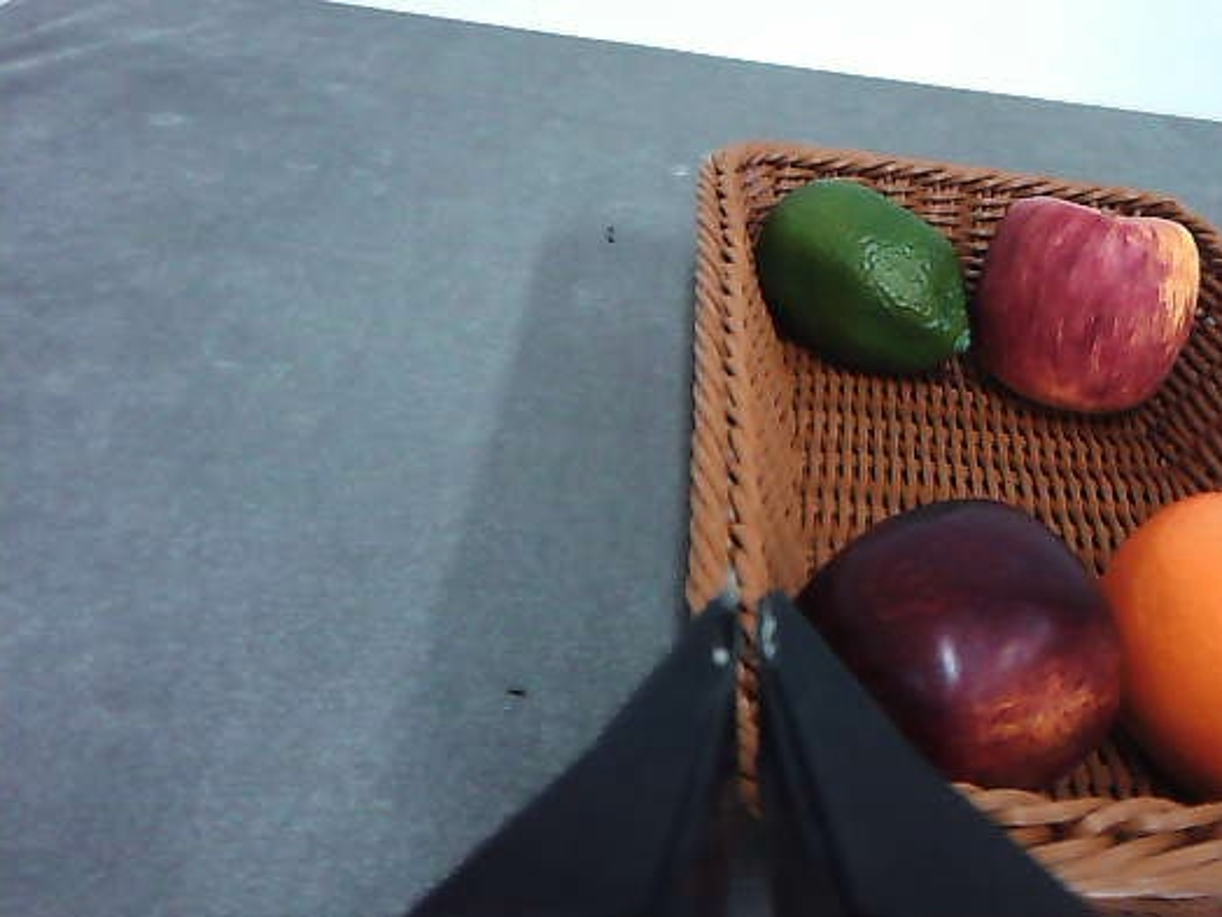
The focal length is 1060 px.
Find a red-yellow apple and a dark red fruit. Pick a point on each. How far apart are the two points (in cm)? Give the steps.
Red-yellow apple: at (1090, 304), depth ≈ 33.5 cm
Dark red fruit: at (982, 635), depth ≈ 20.0 cm
Difference across the image ≈ 9.5 cm
Depth difference = 33.5 - 20.0 = 13.5 cm
Distance = √(difference across the image² + depth difference²) = √(9.5² + 13.5²) = 16.5 cm
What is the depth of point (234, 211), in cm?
43.4
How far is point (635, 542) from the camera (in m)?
0.31
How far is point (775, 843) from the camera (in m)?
0.10
